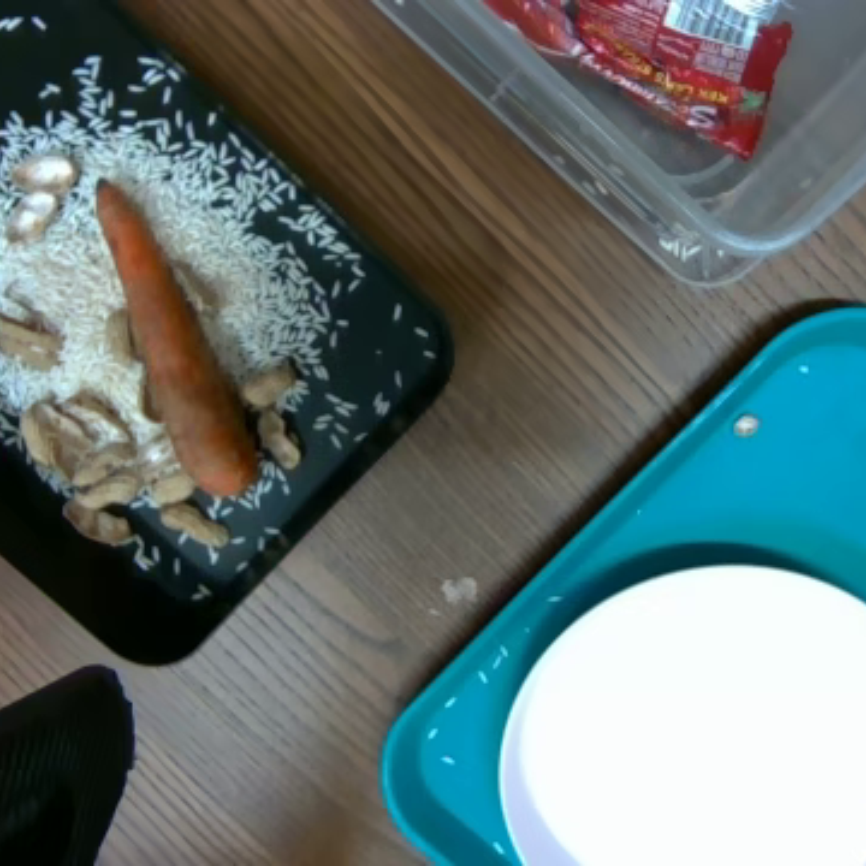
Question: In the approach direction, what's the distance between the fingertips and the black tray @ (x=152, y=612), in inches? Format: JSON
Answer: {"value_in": 7.6}

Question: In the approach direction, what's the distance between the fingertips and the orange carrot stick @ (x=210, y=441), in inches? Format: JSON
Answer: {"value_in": 7.8}

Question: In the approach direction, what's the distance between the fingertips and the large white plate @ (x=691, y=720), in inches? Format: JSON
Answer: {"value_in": 6.9}

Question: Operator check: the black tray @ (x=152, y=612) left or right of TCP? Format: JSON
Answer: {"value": "left"}

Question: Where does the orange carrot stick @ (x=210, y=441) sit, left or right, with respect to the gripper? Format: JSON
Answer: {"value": "left"}

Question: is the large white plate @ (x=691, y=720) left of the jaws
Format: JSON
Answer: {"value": false}

